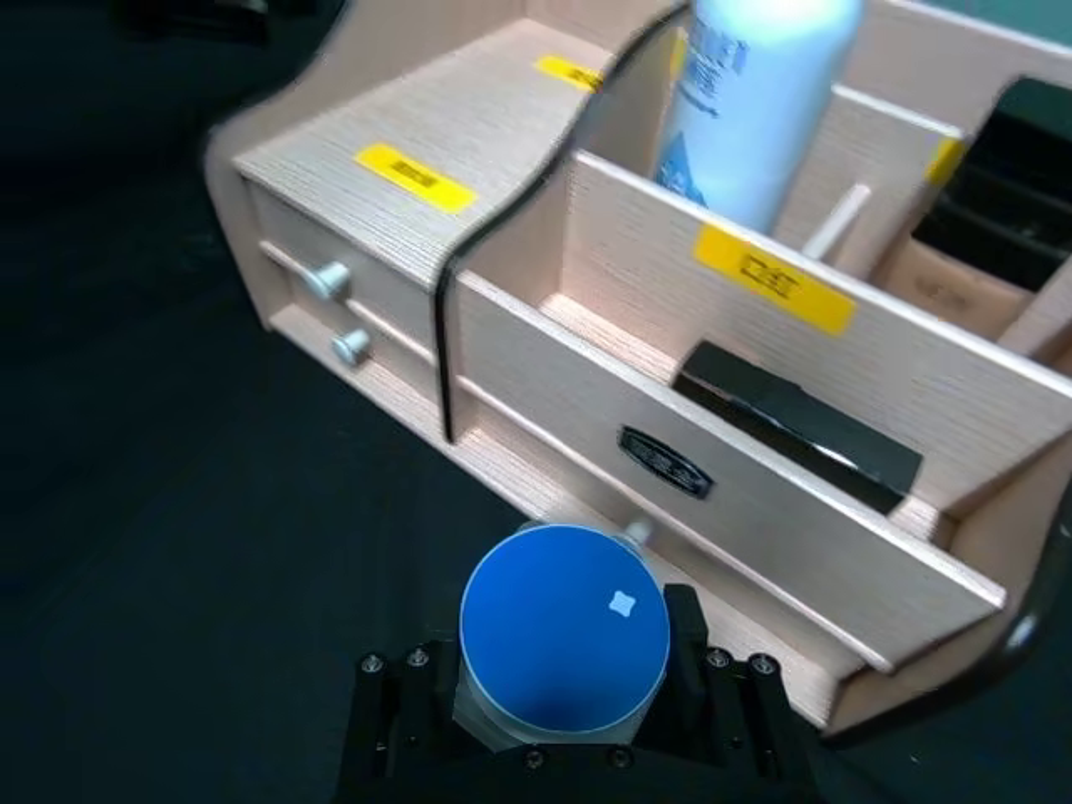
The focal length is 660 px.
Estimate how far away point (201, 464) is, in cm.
25.3
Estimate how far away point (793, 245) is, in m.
0.249
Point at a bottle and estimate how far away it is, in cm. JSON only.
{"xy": [764, 59], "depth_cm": 16.8}
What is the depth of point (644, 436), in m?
0.184
